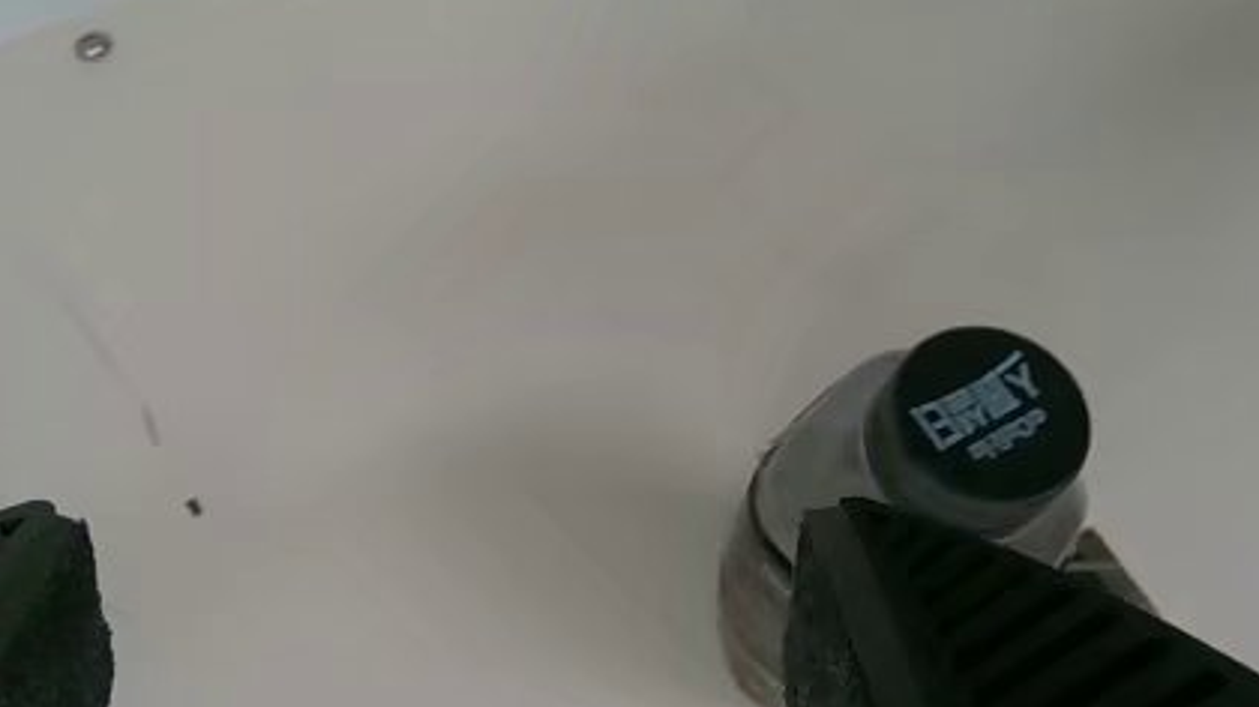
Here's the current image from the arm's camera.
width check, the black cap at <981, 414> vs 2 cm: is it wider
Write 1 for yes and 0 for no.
1
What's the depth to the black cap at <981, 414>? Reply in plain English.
Roughly 22.2 cm from the viewpoint.
